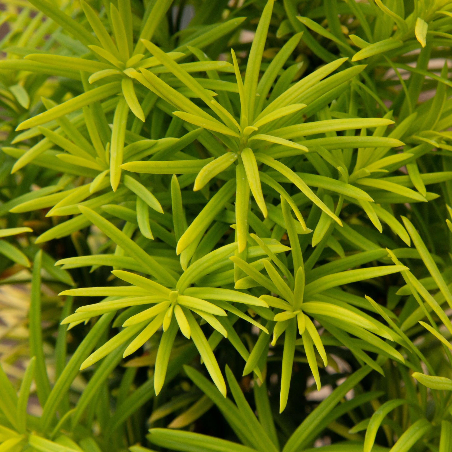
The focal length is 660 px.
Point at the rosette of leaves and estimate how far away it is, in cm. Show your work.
Position in the image: (164, 308)
Edges: (58, 262), (267, 333)
Apparent span = sqrt((267 - 58)^2 + (333 - 262)^2) = 221 px
Real span ≈ 8.0 cm
Distance = focal length * real span / apparent span = 660 * 8.0 / 221 = 23.9 cm
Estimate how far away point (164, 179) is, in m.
0.288
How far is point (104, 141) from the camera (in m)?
0.267
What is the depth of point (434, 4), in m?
0.248
